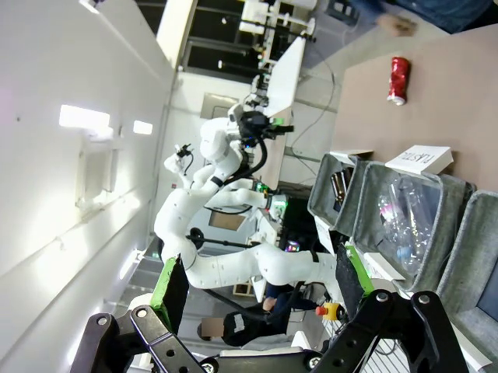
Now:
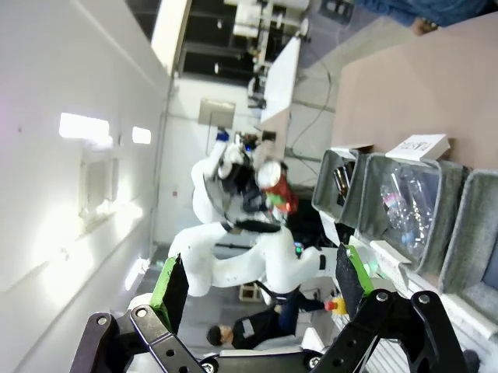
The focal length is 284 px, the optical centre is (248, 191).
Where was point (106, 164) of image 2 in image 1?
[106, 155]
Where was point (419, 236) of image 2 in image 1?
[415, 253]
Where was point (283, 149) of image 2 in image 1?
[283, 148]
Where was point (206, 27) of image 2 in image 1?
[212, 23]
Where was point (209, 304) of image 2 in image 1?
[202, 296]
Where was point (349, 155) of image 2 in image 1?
[348, 160]
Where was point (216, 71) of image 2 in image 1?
[220, 67]
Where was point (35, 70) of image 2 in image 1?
[36, 58]
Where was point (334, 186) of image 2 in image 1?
[331, 192]
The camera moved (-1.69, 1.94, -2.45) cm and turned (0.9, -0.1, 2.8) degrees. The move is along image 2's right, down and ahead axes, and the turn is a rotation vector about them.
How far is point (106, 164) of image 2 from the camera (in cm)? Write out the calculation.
Match in image 1: (106, 155)
Lens distortion: too large to triangulate
Estimated depth: about 300.7 cm
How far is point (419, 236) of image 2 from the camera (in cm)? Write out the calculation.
Match in image 1: (415, 253)
Lens distortion: too large to triangulate
Estimated depth: about 52.5 cm
